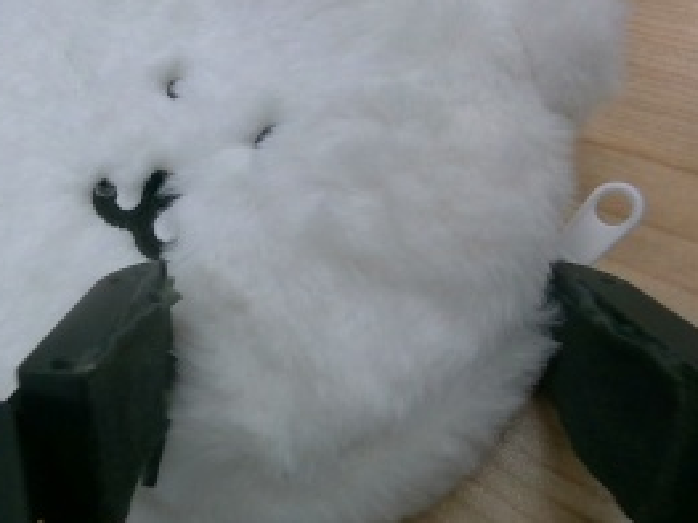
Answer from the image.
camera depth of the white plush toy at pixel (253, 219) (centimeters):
8.4
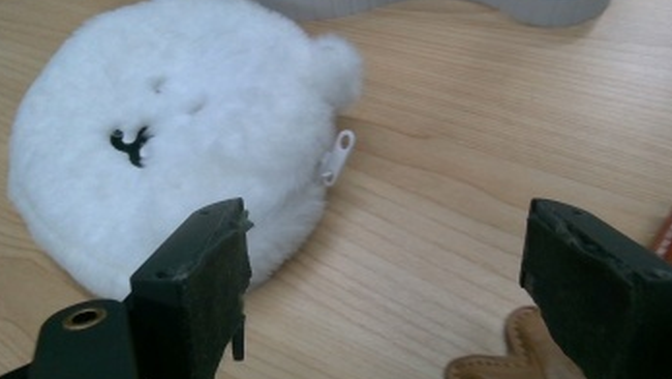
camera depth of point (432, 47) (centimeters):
20.8
